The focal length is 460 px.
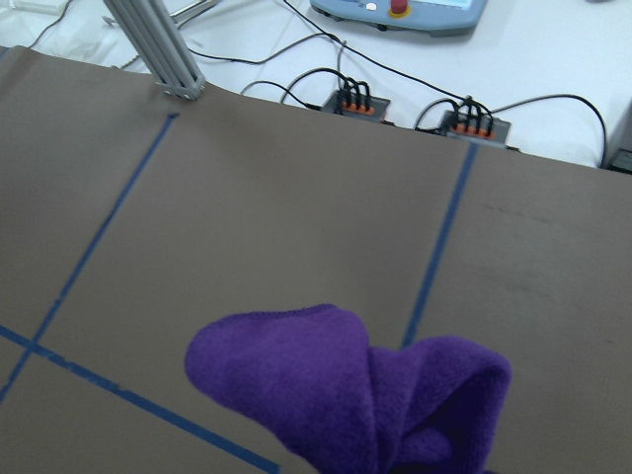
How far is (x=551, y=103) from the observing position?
2.121 feet

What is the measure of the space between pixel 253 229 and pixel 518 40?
520mm

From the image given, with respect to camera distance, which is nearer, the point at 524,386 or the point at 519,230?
the point at 524,386

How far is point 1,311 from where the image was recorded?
0.55 m

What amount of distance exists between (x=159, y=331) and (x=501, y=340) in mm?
353

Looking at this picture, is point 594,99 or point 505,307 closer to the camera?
point 505,307

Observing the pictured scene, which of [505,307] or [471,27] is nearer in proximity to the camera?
[505,307]

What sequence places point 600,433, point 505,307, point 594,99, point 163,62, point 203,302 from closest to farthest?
point 600,433, point 505,307, point 203,302, point 163,62, point 594,99

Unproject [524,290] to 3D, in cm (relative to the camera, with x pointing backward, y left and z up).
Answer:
(-44.6, -20.3, -5.4)

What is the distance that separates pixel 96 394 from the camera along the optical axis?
0.48 metres

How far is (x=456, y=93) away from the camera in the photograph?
2.253ft

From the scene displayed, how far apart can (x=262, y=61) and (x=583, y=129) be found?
0.52 meters

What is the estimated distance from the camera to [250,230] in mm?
536

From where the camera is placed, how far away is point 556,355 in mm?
415

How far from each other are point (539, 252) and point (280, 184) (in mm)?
296

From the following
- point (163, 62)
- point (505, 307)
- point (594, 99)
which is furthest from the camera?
point (594, 99)

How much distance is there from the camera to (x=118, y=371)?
19.22 inches

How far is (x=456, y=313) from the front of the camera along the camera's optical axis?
44.9 cm

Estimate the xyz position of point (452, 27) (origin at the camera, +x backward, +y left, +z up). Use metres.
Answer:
(-0.719, -0.214, 0.329)

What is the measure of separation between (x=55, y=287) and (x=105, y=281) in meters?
0.07

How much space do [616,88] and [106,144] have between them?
0.72m

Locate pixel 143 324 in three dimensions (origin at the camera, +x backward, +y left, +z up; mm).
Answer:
(-508, 193, -99)

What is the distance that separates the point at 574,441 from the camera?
1.256ft
